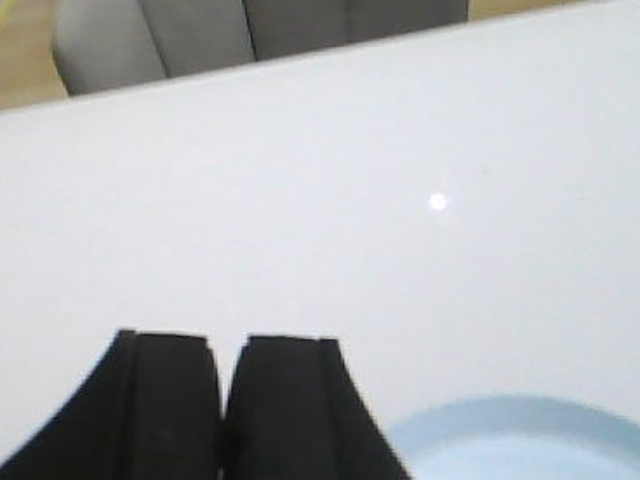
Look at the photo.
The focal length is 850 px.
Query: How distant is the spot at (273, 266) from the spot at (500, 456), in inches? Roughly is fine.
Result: 8 inches.
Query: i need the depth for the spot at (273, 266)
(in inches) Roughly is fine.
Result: 23 inches.
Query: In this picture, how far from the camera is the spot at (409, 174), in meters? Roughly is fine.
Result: 0.64 meters.
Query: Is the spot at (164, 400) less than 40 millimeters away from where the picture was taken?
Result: Nope.
